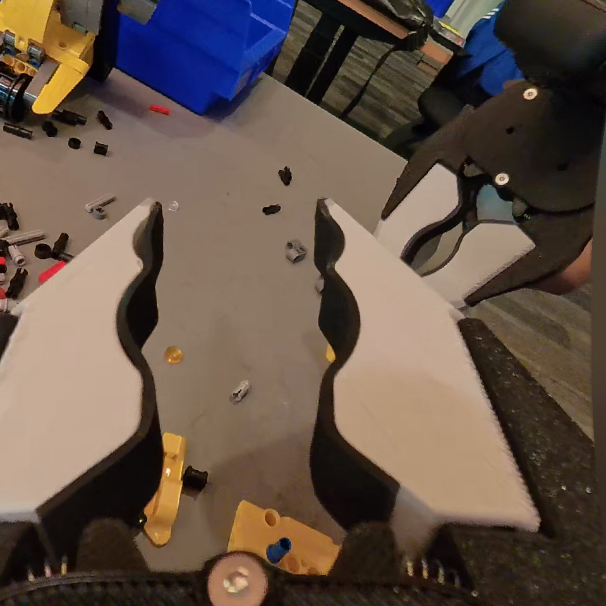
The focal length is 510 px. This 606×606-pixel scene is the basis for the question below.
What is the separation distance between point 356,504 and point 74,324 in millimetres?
55

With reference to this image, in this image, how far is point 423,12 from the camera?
1493mm

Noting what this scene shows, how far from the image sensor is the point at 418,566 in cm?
7.2

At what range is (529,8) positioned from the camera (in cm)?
17.7

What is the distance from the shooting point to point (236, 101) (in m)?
0.482

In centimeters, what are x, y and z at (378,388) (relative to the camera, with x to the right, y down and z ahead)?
(1.1, 1.3, 8.3)

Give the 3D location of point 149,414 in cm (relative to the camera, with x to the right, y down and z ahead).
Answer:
(-2.3, 1.6, 7.4)

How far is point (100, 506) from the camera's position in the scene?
6.6 cm

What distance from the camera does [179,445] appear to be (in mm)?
198

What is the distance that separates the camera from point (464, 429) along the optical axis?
7.8cm

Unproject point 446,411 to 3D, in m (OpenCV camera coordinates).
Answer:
(0.020, 0.016, 0.080)

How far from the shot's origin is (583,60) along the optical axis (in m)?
0.170

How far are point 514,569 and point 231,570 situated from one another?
3.2cm

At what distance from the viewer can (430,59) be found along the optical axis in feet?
5.043
